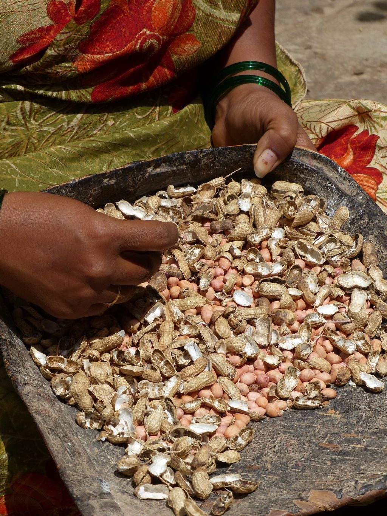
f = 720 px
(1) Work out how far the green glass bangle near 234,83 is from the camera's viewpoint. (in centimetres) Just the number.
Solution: 59.7
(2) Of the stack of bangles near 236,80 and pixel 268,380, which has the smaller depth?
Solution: pixel 268,380
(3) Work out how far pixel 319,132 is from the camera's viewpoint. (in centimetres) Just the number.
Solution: 65.9
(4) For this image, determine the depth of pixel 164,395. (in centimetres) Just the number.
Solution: 45.2
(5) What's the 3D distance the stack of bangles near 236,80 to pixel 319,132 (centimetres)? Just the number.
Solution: 10.6
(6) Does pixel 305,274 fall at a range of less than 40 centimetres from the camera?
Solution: No.
